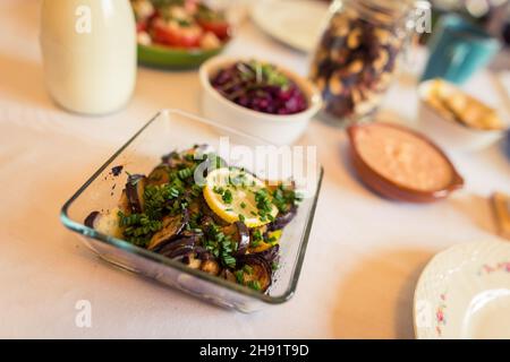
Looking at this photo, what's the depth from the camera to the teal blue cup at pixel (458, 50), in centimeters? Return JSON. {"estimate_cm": 81.8}
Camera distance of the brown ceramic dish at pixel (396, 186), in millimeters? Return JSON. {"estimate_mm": 613}
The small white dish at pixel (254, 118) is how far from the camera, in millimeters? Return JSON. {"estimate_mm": 616}
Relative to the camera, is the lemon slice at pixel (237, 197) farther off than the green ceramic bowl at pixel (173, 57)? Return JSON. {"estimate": false}
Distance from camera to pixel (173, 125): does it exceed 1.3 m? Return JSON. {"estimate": false}
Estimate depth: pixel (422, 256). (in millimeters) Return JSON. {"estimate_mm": 581}
